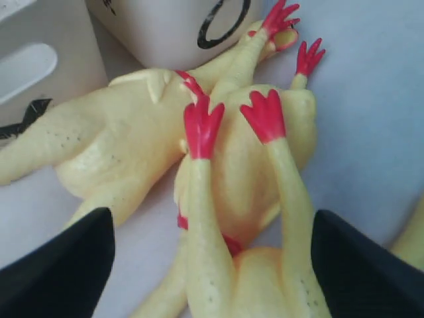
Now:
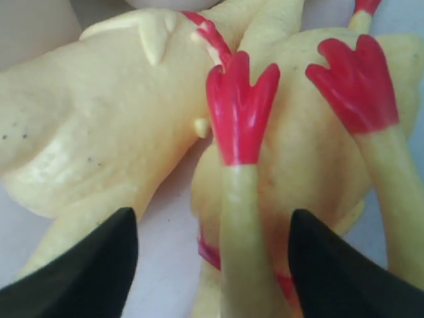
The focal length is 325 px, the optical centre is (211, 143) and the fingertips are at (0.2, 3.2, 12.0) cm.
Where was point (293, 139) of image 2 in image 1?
[235, 148]
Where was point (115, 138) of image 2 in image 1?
[129, 146]
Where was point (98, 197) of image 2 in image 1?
[115, 182]
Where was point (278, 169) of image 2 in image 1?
[226, 166]
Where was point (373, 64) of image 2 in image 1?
[274, 105]
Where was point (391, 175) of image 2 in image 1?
[280, 164]
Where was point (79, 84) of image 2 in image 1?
[110, 111]
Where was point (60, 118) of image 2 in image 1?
[98, 130]
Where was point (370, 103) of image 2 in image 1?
[270, 125]
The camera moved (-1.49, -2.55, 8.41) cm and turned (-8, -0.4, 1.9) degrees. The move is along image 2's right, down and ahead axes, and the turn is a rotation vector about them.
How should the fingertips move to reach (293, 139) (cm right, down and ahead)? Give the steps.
In image 1: (235, 148)
Lens distortion: small
With the camera's turn undone = (235, 148) rotated by (8, 0.4, -1.9) degrees = (237, 102)
Disparity in x = 237 - 293 = -56 px
Pixels from centre = 237 - 211 = 26 px
Depth = (focal length * move right - pixels from centre * move ahead) / disparity = (325 * (-1.49) - 26 * 8.41) / (-56) = (-484.25 - 218.66) / (-56) = -702.91 / (-56) = 12.6 cm
Right of the camera = (x - centre x) * depth / focal length = (293 - 211) * 12.6 / 325 = 3.2 cm
Down from the camera = (y - centre y) * depth / focal length = (139 - 143) * 12.6 / 325 = -0.2 cm
Offset = (right, down, depth) - fingertips = (3.2, -0.2, 12.6) - (0.2, 3.2, 12.0) = (3.0, -3.4, 0.6) cm
Would the fingertips close on that exact spot? no
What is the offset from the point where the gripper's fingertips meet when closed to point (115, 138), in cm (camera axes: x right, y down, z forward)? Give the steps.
In image 1: (129, 146)
Lens distortion: small
With the camera's turn undone = (129, 146) rotated by (8, 0.4, -1.9) degrees = (130, 103)
Disparity in y = 103 - 138 = -35 px
Pixels from centre = 103 - 143 = -40 px
Depth = (focal length * move down - pixels from centre * move ahead) / disparity = (325 * (-2.55) - (-40) * 8.41) / (-35) = (-828.75 - (-336.4)) / (-35) = -492.35 / (-35) = 14.1 cm
Right of the camera = (x - centre x) * depth / focal length = (115 - 211) * 14.1 / 325 = -4.2 cm
Down from the camera = (y - centre y) * depth / focal length = (138 - 143) * 14.1 / 325 = -0.2 cm
Offset = (right, down, depth) - fingertips = (-4.2, -0.2, 14.1) - (0.2, 3.2, 12.0) = (-4.4, -3.4, 2.1) cm
Would the fingertips close on that exact spot? no
